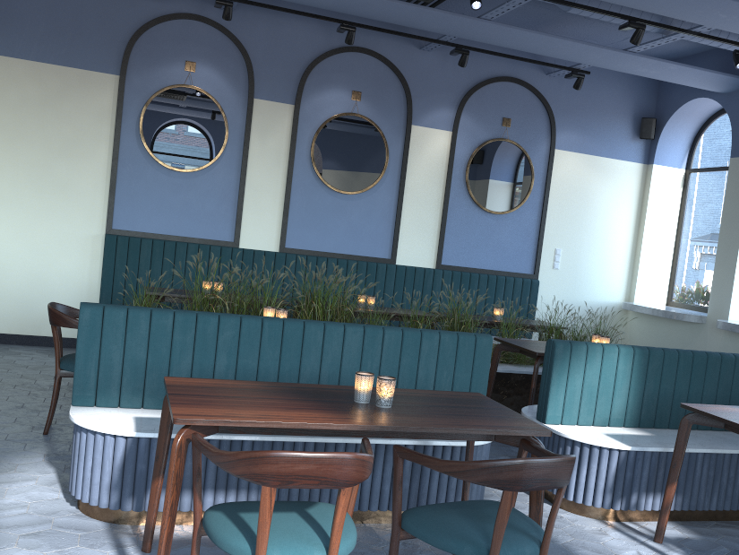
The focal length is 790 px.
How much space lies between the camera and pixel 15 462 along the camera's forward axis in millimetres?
4321

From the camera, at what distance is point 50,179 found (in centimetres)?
771

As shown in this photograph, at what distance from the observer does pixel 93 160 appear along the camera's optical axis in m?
7.80

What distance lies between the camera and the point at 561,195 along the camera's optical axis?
9300 millimetres

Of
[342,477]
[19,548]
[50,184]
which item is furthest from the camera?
[50,184]

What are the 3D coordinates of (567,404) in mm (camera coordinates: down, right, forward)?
(754, 1173, 4655)

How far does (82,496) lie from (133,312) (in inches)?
34.8

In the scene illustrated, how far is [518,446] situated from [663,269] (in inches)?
286

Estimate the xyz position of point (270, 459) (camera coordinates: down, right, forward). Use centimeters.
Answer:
(52, -29, 228)

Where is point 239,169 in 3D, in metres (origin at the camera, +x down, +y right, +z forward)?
(-1.11, -1.33, 8.21)

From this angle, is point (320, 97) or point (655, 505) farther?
point (320, 97)

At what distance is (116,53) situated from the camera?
306 inches

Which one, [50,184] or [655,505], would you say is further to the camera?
[50,184]

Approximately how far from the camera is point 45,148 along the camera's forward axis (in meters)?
7.67

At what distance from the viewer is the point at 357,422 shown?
2.87 metres

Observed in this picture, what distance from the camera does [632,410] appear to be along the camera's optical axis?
15.7ft

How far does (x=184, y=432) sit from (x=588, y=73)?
7232 mm

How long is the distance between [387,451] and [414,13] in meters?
4.50

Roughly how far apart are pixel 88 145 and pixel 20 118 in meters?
0.63

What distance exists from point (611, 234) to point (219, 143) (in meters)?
4.74

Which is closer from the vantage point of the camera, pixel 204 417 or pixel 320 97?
pixel 204 417

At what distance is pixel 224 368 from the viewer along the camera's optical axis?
4052 millimetres

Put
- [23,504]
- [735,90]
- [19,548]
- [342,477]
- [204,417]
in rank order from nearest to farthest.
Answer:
1. [342,477]
2. [204,417]
3. [19,548]
4. [23,504]
5. [735,90]
